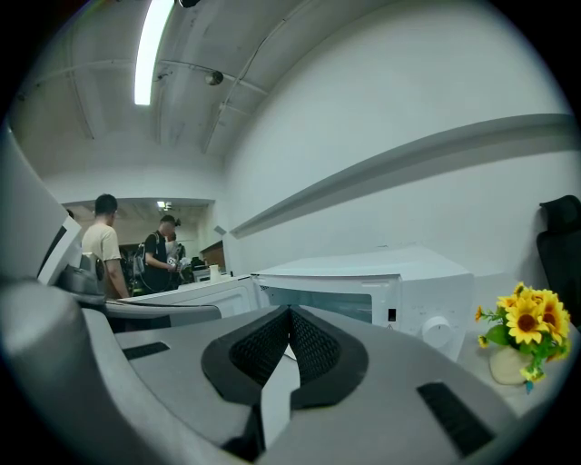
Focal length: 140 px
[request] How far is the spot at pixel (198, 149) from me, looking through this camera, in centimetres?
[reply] The z-distance from the camera to the spot at pixel (198, 149) is 216.6 centimetres.
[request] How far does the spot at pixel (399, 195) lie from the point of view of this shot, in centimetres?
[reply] From the lens, the spot at pixel (399, 195) is about 67.7 centimetres away.
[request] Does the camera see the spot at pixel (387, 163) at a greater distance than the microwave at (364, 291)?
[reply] Yes
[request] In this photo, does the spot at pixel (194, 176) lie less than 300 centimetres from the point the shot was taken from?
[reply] Yes
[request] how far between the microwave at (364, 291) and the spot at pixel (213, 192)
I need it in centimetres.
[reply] Measured in 3D, the distance from the microwave at (364, 291) to the spot at pixel (213, 192) is 281.6 centimetres.
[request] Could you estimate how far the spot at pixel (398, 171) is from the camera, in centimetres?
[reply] The camera's distance to the spot at pixel (398, 171) comes out to 66.4 centimetres.
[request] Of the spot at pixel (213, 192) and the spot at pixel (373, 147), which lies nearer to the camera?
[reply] Comparing the spot at pixel (213, 192) with the spot at pixel (373, 147), the nearer to the camera is the spot at pixel (373, 147).
